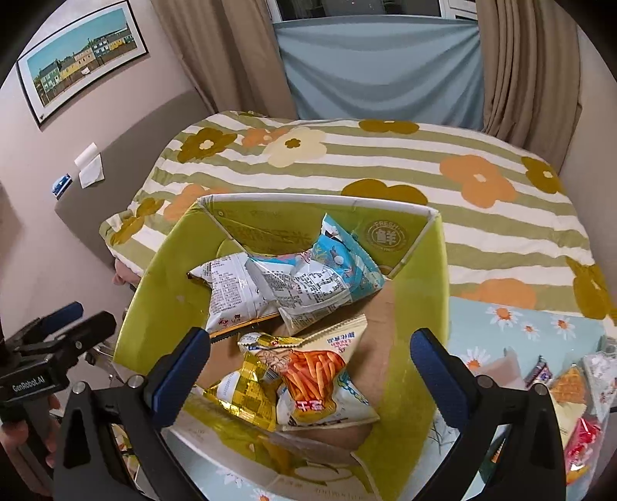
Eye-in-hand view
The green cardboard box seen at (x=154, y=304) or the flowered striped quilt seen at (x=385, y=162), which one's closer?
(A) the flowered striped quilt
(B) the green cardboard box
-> B
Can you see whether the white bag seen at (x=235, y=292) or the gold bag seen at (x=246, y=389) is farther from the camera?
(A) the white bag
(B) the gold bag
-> A
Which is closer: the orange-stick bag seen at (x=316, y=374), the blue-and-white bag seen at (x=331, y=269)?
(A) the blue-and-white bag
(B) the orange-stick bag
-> B
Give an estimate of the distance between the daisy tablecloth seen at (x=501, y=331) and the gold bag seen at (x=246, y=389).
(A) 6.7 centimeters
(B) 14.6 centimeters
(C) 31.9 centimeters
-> C
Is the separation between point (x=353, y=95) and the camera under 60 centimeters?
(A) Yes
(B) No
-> B
